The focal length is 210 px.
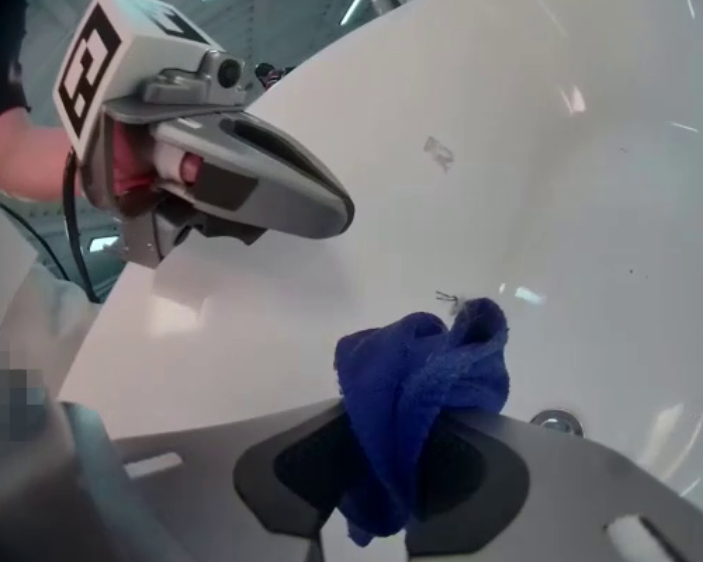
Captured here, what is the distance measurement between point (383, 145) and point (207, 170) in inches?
10.83

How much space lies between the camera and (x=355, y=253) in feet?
0.910

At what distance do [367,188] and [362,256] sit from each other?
9.4 centimetres

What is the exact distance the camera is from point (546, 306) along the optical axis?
22.8cm

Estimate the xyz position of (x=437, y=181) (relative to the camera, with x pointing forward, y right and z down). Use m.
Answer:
(0.300, 0.131, -0.159)

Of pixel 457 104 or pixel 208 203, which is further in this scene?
pixel 457 104

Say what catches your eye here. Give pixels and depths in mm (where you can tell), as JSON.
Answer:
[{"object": "drain", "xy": [556, 422], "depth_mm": 142}, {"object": "cloth", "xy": [418, 387]}]

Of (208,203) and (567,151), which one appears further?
(567,151)

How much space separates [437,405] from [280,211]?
0.108 metres

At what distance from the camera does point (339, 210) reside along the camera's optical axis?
0.107 m

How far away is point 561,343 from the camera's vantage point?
185mm

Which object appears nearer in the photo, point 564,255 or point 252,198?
point 252,198

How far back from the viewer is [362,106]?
27.2 cm

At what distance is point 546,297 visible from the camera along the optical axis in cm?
23.5

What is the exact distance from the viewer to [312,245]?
0.265 metres

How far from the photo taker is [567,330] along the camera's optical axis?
0.186m

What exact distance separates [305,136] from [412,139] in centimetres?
15.9

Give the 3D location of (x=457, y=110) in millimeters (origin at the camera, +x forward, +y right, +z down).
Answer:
(300, 179, -318)
